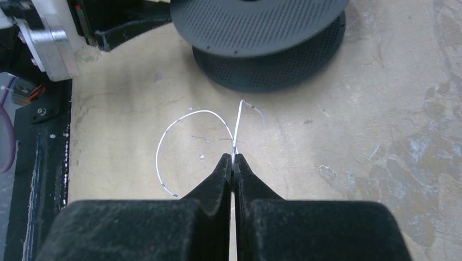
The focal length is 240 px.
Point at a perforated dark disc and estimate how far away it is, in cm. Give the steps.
Location: (211, 17)
Endpoints: (176, 28), (324, 28)
Size in pixels = 324 − 176 = 148 px
Physical size ≈ 15.8 cm
Depth = focal length × physical size ÷ size in pixels = 240 × 15.8 ÷ 148 = 25.6 cm
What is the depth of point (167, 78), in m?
0.357
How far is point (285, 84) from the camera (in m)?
0.281
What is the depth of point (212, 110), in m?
0.317
